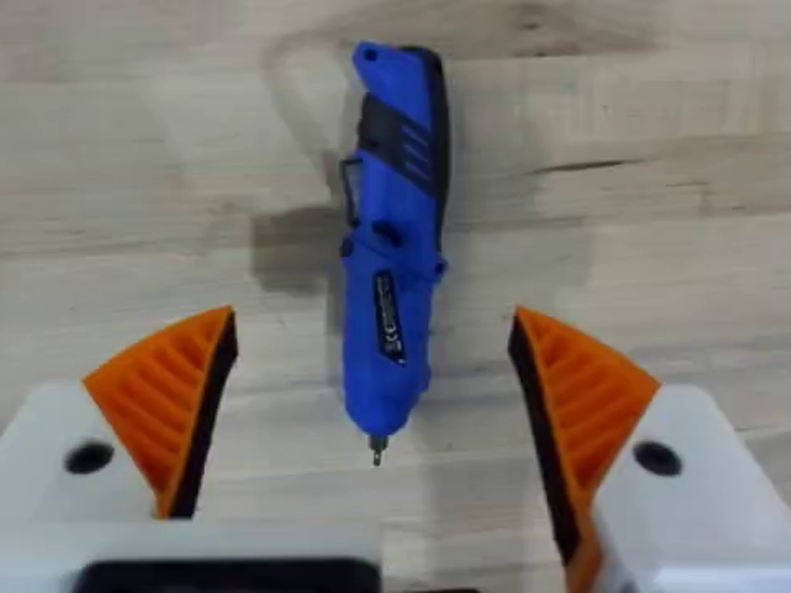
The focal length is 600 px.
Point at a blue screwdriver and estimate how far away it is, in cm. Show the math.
Location: (399, 163)
Edge pixels: (395, 48), (395, 430)
Size in the image = 430 − 48 = 382 px
True size ≈ 20.2 cm
Depth = focal length × true size ÷ size in the image = 600 × 20.2 ÷ 382 = 31.7 cm
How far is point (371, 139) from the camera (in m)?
0.300
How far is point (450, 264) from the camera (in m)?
0.357
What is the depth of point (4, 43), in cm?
31.0
